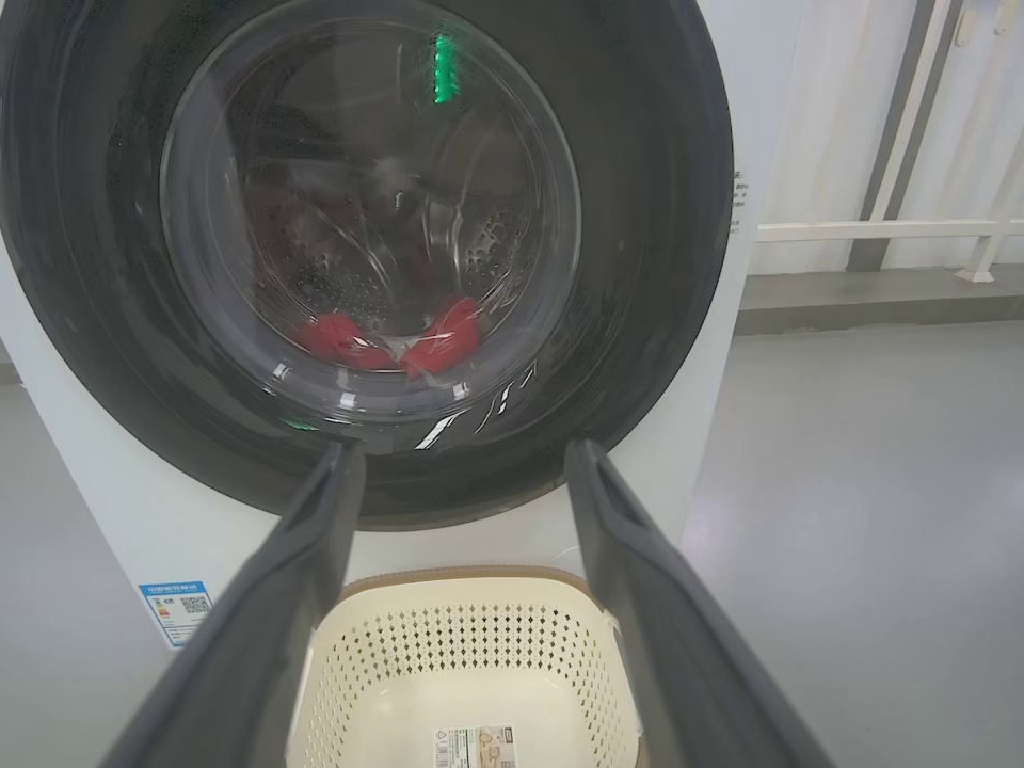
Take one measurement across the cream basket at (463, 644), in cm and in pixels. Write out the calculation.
Actual size: about 16.9 cm
Edge pixels: (463, 569), (463, 728)
Size in the image = 728 - 569 = 159 px
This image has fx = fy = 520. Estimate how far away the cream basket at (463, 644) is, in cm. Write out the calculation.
Distance = focal length * actual size / size in the image = 520 * 16.9 / 159 = 55.3 cm
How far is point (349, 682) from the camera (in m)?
0.542
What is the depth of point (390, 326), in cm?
50.6
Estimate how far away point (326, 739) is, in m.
0.486
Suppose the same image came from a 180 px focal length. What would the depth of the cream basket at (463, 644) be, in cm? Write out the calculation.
Distance = focal length * actual size / size in the image = 180 * 16.9 / 159 = 19.1 cm
